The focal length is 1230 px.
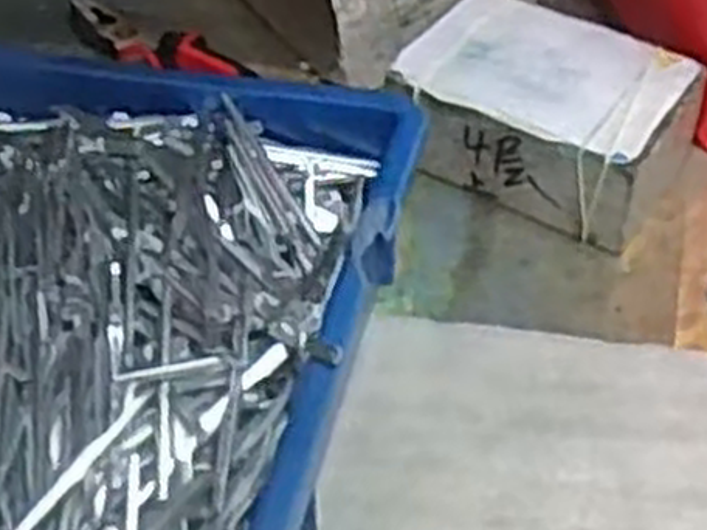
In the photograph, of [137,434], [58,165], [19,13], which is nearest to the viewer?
[137,434]

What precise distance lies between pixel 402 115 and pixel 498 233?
0.286ft

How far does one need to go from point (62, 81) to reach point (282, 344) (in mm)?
207

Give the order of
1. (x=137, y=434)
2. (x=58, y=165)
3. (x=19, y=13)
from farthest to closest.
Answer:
(x=19, y=13) > (x=58, y=165) > (x=137, y=434)

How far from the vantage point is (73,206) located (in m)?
0.544

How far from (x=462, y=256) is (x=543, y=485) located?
0.141 meters

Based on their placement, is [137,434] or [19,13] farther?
[19,13]

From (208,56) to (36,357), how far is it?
0.270 m

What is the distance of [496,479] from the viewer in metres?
0.532

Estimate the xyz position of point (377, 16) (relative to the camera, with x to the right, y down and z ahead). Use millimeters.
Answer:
(14, -137, 676)

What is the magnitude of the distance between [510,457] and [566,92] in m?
0.192

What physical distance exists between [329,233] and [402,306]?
0.058 m

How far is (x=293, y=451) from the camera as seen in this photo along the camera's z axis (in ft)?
1.522

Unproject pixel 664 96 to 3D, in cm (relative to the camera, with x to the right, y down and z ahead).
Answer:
(15.7, -8.5, 60.4)

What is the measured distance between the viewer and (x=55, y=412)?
0.482 metres

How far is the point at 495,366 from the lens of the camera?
1.893ft

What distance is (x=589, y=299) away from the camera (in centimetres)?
60.1

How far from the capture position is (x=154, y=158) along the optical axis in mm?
571

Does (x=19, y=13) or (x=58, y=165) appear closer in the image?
(x=58, y=165)

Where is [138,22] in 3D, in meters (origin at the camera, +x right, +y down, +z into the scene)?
(-0.126, -0.145, 0.746)

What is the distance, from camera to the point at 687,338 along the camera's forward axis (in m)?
0.579

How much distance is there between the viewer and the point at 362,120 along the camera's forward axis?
0.611m
